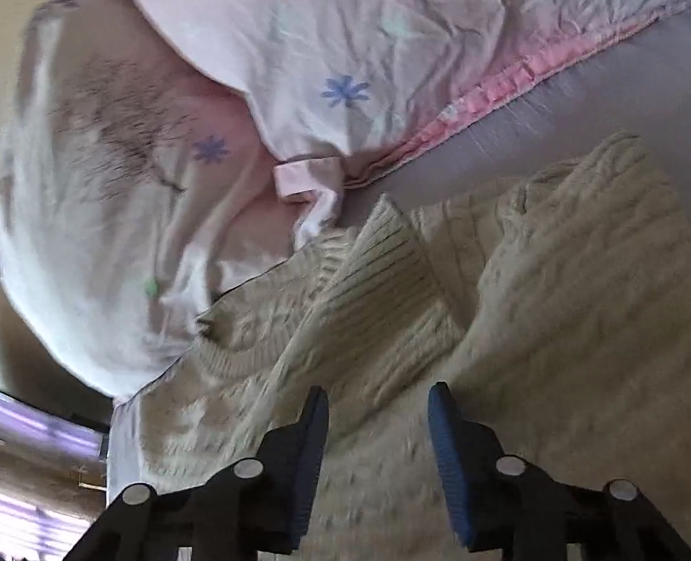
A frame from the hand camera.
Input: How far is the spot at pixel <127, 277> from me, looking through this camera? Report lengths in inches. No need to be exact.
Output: Its depth is about 12 inches.
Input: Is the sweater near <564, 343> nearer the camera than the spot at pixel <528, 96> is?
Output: Yes
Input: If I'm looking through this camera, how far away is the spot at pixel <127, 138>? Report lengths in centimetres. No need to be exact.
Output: Its depth is about 24 centimetres.
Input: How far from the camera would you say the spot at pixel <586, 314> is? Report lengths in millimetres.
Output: Estimated at 99 millimetres.
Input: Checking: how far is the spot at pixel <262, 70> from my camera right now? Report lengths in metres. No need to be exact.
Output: Its depth is about 0.19 metres.
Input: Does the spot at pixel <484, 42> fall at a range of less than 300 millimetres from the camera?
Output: Yes
